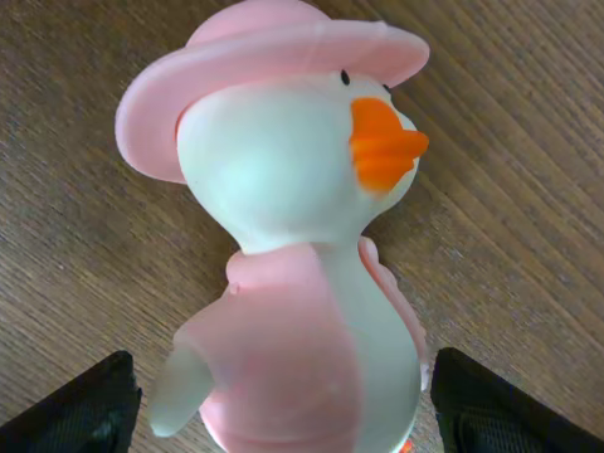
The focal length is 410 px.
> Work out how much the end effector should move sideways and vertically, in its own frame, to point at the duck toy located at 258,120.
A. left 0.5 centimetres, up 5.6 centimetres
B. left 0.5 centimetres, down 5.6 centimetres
A
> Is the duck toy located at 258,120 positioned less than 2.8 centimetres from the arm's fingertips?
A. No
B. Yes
A
